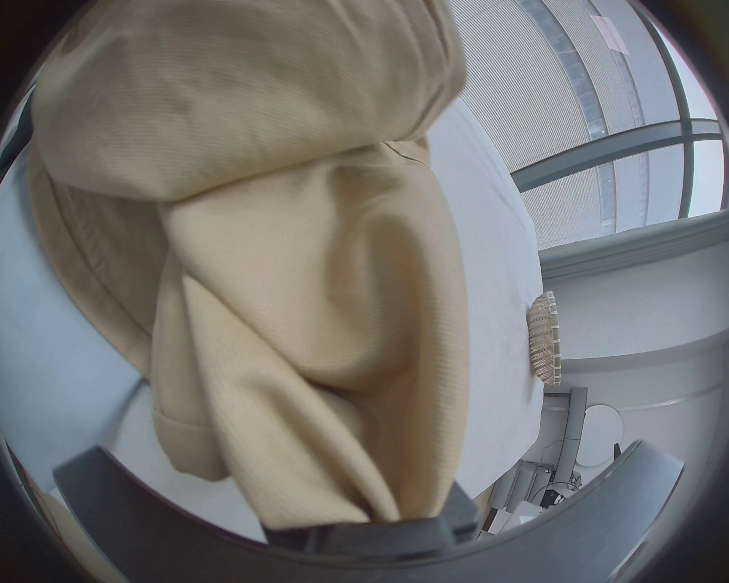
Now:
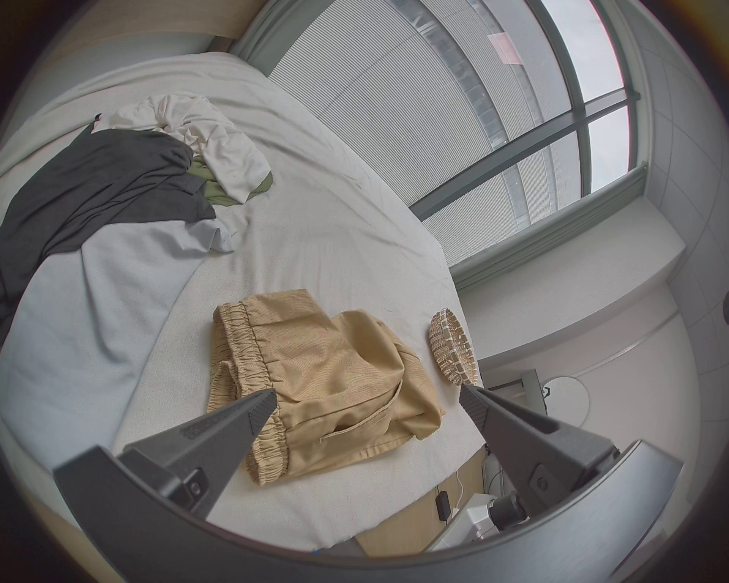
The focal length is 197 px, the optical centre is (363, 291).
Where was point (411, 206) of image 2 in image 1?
[510, 174]
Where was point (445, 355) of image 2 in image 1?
[546, 344]
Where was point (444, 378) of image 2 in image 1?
[532, 369]
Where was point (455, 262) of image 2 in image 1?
[542, 248]
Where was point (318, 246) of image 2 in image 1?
[456, 177]
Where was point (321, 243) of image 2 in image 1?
[458, 175]
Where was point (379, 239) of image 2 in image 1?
[497, 195]
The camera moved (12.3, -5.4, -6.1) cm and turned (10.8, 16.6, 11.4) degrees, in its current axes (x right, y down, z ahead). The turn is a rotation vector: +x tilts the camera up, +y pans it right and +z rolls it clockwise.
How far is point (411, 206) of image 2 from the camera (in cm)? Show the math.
Same point in image 1: (510, 174)
Lens distortion: too large to triangulate
Estimated depth ≈ 147.3 cm
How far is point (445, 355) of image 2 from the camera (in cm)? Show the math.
Same point in image 1: (546, 344)
Lens distortion: too large to triangulate
Estimated depth ≈ 52.1 cm
